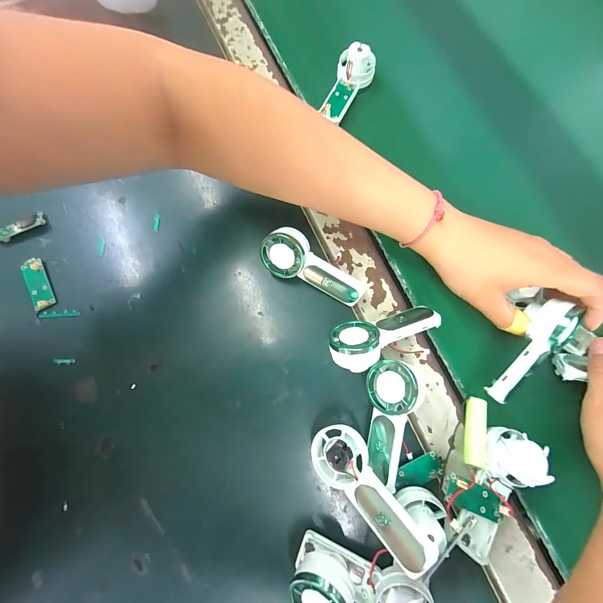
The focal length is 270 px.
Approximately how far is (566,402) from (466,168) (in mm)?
430

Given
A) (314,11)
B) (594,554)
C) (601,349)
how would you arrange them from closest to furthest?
(594,554)
(601,349)
(314,11)

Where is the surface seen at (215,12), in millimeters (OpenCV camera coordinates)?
(-100, -337, 319)

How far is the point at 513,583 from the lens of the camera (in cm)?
19.8

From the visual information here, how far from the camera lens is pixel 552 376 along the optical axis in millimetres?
231

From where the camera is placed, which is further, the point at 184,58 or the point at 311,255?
the point at 311,255

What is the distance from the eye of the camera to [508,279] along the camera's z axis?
0.651 feet

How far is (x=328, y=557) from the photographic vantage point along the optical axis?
0.591ft

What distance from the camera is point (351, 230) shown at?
0.847 feet

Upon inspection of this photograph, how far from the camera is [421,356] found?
232mm

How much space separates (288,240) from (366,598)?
260mm

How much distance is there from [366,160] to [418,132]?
34.8 cm

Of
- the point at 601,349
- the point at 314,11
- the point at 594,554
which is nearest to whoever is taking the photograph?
the point at 594,554

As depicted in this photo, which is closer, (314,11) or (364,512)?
(364,512)

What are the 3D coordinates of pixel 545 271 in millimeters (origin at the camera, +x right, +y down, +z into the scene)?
(169, -21, 189)

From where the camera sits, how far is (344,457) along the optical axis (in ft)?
0.631

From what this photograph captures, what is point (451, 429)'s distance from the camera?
0.721 feet

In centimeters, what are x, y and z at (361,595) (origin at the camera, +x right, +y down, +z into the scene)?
(4.1, 20.3, 18.9)

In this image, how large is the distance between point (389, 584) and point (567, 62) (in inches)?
24.74

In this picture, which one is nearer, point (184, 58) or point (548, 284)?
point (184, 58)

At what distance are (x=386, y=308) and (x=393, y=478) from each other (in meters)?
0.128

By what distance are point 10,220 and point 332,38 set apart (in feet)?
1.922

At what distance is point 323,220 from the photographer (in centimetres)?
26.2
